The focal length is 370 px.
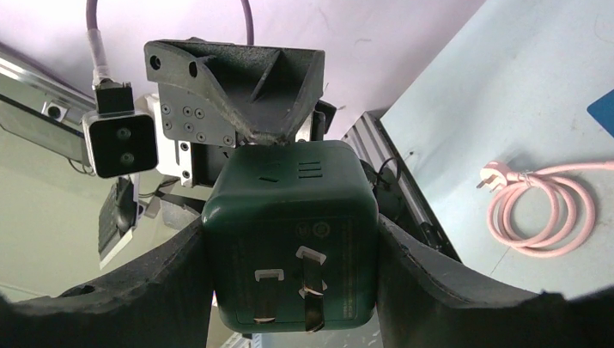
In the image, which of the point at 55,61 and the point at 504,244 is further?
the point at 55,61

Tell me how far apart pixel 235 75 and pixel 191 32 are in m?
0.597

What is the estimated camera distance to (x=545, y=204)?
0.432m

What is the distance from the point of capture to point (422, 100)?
2.334 feet

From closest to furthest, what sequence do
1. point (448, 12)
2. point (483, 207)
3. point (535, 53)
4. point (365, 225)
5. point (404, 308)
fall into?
1. point (404, 308)
2. point (365, 225)
3. point (483, 207)
4. point (535, 53)
5. point (448, 12)

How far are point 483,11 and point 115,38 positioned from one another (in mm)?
697

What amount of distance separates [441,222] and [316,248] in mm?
479

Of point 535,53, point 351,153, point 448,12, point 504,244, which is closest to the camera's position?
point 351,153

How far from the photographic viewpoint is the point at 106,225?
0.856 metres

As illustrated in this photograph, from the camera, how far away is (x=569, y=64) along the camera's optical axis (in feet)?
1.590

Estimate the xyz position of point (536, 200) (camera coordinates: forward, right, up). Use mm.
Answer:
(443, 271, -32)

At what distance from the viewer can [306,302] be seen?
0.403 ft

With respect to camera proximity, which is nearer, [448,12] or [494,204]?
[494,204]

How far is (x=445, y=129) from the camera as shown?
0.625m

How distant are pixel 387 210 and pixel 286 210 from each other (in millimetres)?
507

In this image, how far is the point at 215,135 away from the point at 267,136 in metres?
0.105

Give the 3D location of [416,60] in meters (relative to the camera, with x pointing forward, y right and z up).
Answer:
(0.805, 0.235, 0.245)

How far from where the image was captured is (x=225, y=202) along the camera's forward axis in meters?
0.114

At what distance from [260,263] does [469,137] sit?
534 millimetres

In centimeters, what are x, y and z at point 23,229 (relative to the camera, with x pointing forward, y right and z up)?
(97.1, -77.0, -15.2)

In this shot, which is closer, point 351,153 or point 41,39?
point 351,153

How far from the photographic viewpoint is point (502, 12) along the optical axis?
0.633 meters

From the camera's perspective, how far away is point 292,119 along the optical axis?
0.455 feet
